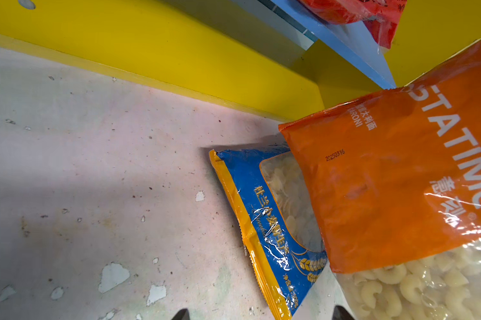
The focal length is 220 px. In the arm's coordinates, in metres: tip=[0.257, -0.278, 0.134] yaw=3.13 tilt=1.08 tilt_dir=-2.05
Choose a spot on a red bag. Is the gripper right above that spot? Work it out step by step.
Red bag: pixel (344, 2)
Spot straight below the gripper: (160, 310)
Gap right in the picture ≈ 0.049 m
Gap up in the picture ≈ 0.214 m
Picture right, in the arm's axes = (cos(yaw), sin(yaw)) = (cos(3.13), sin(3.13)) = (-1.000, 0.012)
Picture up, in the arm's axes = (-sin(yaw), cos(yaw)) = (-0.012, -1.000)
Move = gap right * picture right + gap up * picture up = 0.049 * (-1.000, 0.012) + 0.214 * (-0.012, -1.000) = (-0.052, -0.213) m
Goal = tip + move = (0.257, -0.278) + (-0.052, -0.213) = (0.205, -0.491) m
Length of the move = sqrt((-0.052)^2 + (-0.213)^2) = 0.219 m
Lined up (within 0.02 m)? 0.219 >= 0.02, so no
